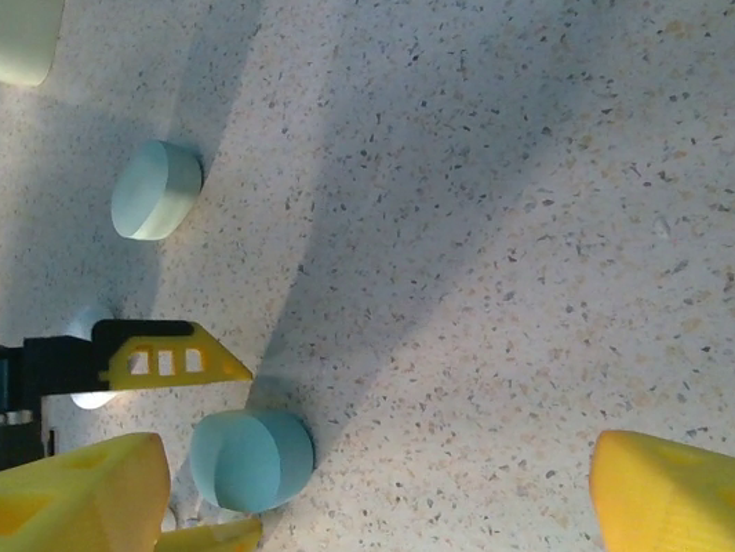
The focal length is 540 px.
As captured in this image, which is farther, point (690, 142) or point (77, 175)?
point (77, 175)

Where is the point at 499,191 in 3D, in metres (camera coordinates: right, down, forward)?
(0.047, -0.030, 0.190)

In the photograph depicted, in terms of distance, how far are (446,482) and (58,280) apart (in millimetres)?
325

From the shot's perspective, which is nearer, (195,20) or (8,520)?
(8,520)

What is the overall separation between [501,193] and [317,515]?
6.06 inches

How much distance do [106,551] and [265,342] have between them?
0.18 m

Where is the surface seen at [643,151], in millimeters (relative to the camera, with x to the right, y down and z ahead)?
(85, -38, 163)

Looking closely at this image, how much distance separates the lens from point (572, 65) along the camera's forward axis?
17.7 centimetres

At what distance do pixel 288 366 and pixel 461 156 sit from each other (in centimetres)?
12.1

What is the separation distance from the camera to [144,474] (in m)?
0.09

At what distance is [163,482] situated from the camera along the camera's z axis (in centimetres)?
9.4

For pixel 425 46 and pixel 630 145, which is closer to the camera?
pixel 630 145

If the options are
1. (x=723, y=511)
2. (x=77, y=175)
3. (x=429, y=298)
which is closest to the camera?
(x=723, y=511)

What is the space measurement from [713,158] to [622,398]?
75mm

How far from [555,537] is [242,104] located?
0.777 ft

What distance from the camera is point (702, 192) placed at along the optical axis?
0.503 feet

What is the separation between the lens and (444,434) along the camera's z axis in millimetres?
199

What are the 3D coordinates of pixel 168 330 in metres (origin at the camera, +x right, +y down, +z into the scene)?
(-0.079, 0.022, 0.215)

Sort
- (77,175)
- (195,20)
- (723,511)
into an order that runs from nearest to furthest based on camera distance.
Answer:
(723,511) < (195,20) < (77,175)

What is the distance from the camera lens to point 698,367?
152 mm

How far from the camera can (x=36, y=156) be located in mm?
424

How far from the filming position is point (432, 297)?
20.5cm

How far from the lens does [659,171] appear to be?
0.16 m
